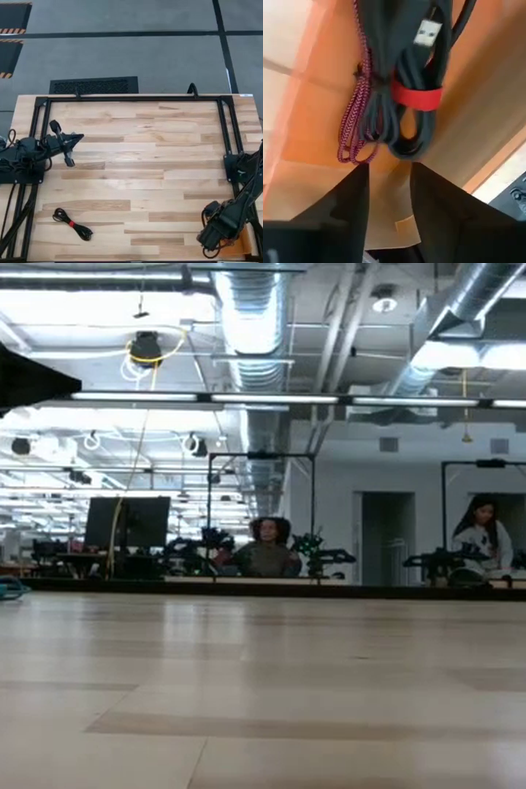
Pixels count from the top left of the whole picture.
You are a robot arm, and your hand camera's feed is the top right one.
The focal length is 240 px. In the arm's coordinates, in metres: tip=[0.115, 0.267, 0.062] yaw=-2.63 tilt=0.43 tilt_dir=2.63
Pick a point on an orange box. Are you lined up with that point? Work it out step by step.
Orange box: pixel (313, 110)
Spot straight below the gripper: (360, 95)
Offset right in the picture ≈ -0.032 m
Offset up in the picture ≈ -0.014 m
Picture right, in the arm's axes = (cos(yaw), sin(yaw)) = (cos(-2.63), sin(-2.63)) = (-0.872, -0.490)
Picture up, in the arm's axes = (-sin(yaw), cos(yaw)) = (0.490, -0.872)
Move = offset right * picture right + offset up * picture up = -0.032 * (-0.872, -0.490) + (-0.014) * (0.490, -0.872) = (0.021, 0.028) m
Target = tip + move = (0.115, 0.267) + (0.021, 0.028) = (0.136, 0.295) m
Length of the move = sqrt(0.021^2 + 0.028^2) = 0.035 m
Lined up (within 0.02 m)? 0.035 >= 0.02, so no
